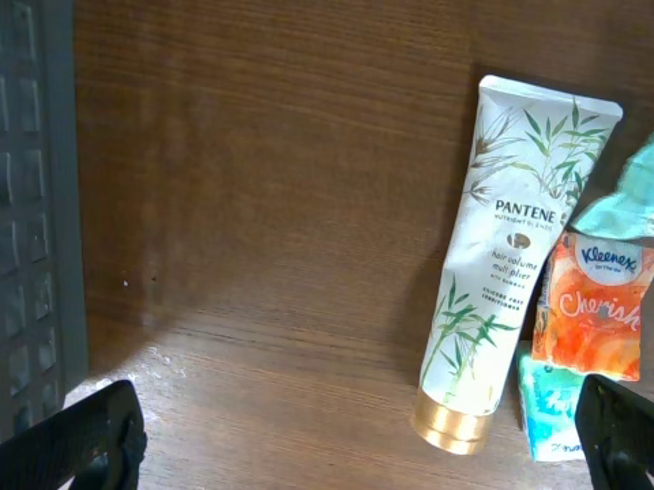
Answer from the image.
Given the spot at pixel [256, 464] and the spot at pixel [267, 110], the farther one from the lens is the spot at pixel [256, 464].
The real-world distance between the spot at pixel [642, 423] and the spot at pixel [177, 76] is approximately 290 mm.
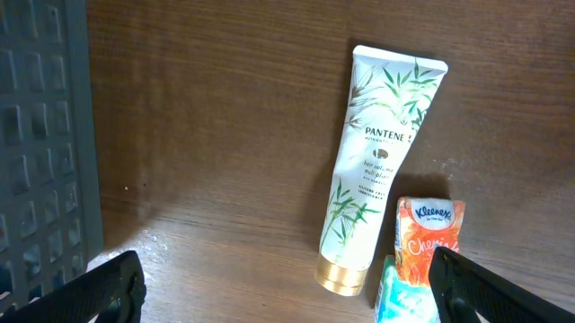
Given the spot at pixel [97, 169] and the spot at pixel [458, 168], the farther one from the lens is the spot at pixel [97, 169].
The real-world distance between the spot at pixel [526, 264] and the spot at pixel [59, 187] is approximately 438 mm.
